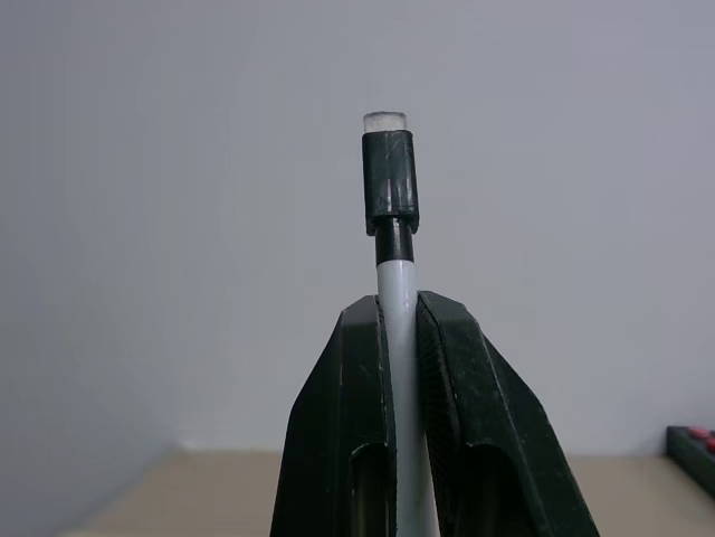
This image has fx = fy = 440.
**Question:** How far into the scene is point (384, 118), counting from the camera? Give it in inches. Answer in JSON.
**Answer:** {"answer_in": 4.5}

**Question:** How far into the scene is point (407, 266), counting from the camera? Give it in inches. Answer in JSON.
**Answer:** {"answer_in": 3.9}

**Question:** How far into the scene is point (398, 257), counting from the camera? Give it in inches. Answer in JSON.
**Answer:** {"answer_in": 3.9}

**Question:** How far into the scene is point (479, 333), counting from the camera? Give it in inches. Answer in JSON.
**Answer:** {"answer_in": 2.9}

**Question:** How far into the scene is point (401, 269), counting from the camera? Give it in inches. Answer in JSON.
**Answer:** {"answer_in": 3.8}

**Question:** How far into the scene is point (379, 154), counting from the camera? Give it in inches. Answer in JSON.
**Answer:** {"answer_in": 4.4}

